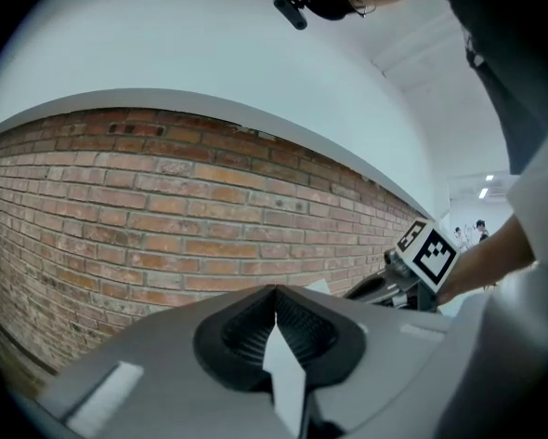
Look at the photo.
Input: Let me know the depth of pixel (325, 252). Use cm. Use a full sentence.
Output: The z-distance from the camera to pixel (325, 252) is 58.6 cm.
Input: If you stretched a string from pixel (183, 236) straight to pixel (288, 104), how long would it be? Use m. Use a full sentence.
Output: Going straight from pixel (183, 236) to pixel (288, 104) covers 0.506 m.
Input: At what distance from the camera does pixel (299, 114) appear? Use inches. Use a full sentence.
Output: The estimated depth of pixel (299, 114) from the camera is 14.4 in.
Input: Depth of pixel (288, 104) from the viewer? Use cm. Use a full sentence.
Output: Looking through the camera, pixel (288, 104) is about 35.0 cm away.
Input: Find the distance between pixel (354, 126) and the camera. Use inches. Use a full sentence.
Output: Pixel (354, 126) lies at roughly 18.8 in from the camera.
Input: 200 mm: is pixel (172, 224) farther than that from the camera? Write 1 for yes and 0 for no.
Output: 1
